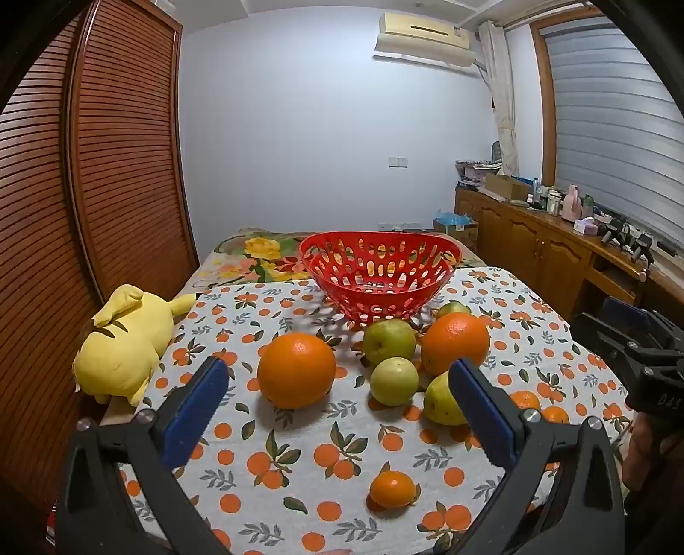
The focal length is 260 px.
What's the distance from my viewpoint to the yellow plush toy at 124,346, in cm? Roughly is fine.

Around 45 cm.

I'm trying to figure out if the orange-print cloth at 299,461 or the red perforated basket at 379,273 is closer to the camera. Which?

The orange-print cloth.

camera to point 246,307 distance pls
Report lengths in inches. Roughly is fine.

Around 17 in.

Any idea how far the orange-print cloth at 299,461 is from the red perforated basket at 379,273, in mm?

Around 365 mm.

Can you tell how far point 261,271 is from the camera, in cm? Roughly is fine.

Around 117 cm.

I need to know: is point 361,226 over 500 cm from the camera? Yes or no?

No.

